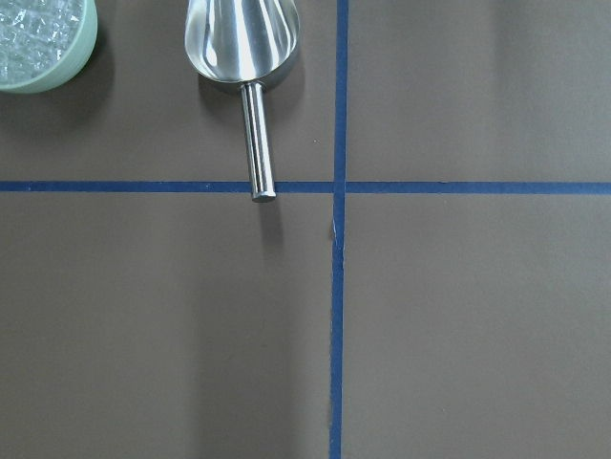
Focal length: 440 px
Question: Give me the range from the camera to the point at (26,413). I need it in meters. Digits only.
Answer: 0.397

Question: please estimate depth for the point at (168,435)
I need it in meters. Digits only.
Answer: 0.386

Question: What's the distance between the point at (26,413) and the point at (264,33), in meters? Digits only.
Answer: 0.399

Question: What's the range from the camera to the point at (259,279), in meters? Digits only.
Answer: 0.389

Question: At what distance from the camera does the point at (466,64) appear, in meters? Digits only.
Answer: 0.387

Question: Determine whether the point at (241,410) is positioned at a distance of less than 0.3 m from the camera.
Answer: no

